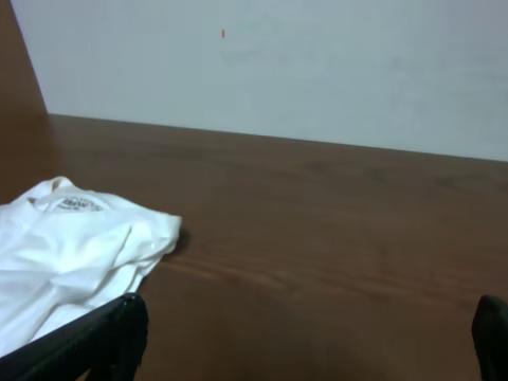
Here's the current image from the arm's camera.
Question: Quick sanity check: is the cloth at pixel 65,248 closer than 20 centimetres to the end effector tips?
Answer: Nope.

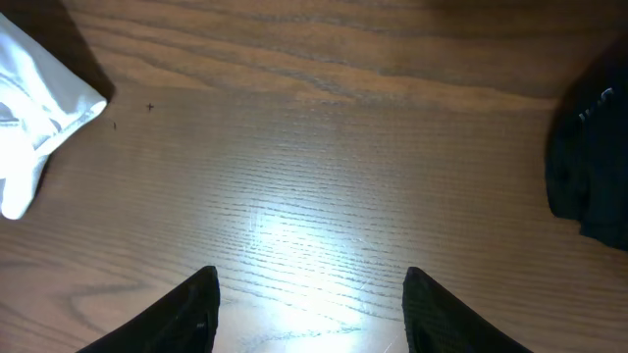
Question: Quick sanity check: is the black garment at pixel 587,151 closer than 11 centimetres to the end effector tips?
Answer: Nope.

